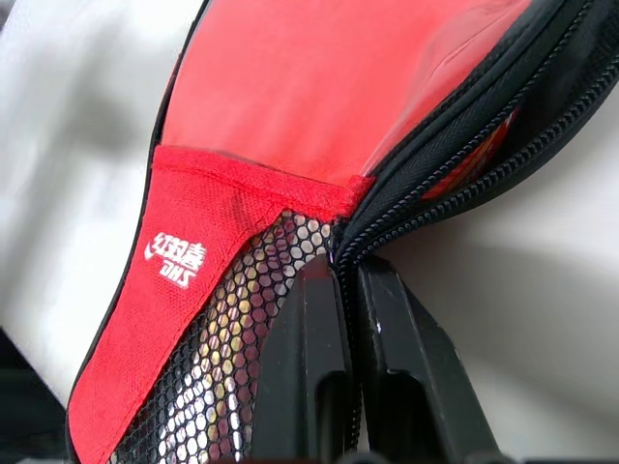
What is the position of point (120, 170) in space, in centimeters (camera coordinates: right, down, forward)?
(-12.3, -4.1, 25.5)

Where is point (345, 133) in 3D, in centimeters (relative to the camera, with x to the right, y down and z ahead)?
(1.3, -3.0, 11.8)

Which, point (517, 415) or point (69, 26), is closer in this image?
point (517, 415)

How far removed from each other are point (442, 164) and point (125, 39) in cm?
31.8

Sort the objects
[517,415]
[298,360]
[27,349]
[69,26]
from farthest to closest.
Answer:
1. [69,26]
2. [27,349]
3. [517,415]
4. [298,360]

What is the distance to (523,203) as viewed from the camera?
0.097 m

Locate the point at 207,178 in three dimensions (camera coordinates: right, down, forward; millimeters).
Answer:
(-35, -19, 136)

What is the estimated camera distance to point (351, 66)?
4.90 inches

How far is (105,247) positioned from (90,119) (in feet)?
0.411

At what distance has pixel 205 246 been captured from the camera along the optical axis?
0.124 m

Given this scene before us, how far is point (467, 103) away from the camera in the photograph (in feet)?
0.255

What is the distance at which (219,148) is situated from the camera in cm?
14.3

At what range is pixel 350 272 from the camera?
8.4 centimetres

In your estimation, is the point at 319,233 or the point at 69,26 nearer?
the point at 319,233

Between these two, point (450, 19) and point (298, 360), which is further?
point (450, 19)

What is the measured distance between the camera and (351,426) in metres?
0.065

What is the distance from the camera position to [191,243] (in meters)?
0.129

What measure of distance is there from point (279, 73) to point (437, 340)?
0.115 meters

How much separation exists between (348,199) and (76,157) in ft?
0.934

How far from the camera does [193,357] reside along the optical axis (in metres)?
0.114

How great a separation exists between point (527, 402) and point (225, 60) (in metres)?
0.158

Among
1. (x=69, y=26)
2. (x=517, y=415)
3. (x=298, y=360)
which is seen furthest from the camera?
(x=69, y=26)

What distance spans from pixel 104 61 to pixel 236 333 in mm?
308
